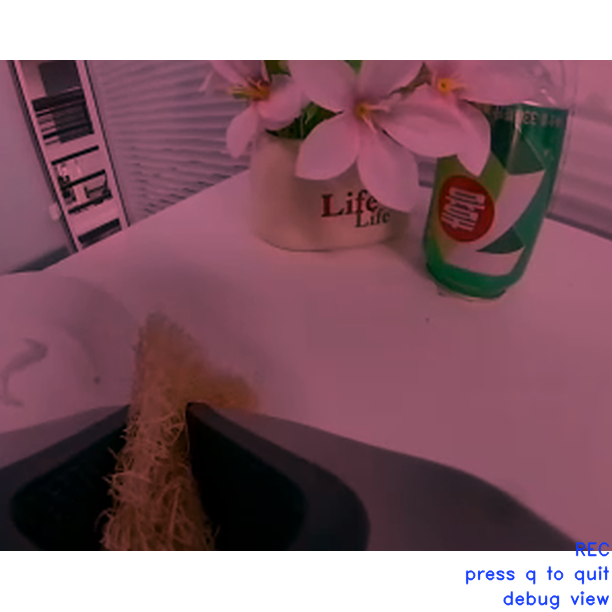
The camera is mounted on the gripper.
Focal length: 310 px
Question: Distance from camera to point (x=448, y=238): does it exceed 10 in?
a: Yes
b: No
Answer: b

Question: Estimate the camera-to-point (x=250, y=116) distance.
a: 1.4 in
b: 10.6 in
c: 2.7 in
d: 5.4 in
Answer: d

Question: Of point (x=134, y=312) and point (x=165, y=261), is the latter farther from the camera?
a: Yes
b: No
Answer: a

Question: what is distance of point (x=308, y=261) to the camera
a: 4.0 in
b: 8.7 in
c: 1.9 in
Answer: b

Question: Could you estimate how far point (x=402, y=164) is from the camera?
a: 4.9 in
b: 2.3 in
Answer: a

